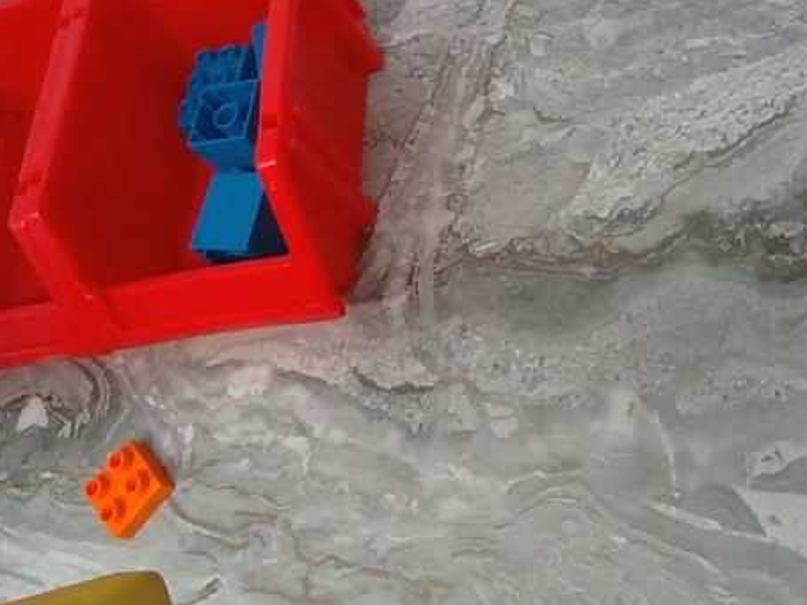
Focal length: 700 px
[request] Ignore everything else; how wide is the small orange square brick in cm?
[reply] 3.5 centimetres
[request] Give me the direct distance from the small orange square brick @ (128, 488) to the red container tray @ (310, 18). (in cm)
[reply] 21.6 centimetres
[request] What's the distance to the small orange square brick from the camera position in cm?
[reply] 30.3 centimetres
